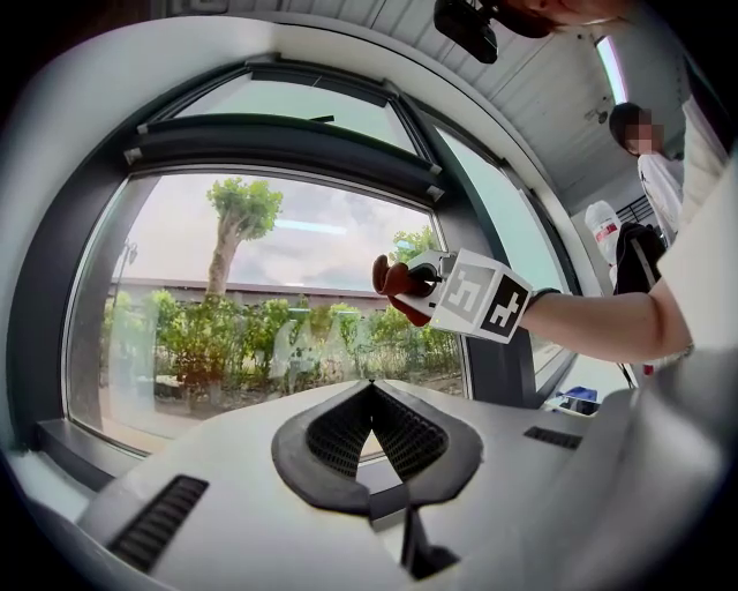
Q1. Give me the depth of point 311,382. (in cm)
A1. 27.3 cm

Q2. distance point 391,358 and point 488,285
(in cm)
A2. 25.0 cm

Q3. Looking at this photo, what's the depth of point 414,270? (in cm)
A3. 26.9 cm

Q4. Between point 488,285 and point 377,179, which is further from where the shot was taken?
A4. point 377,179

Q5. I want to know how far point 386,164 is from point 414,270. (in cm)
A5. 29.9 cm

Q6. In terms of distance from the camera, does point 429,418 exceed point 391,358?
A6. no

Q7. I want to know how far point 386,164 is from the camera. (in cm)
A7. 37.0 cm

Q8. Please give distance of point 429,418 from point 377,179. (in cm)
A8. 47.8 cm

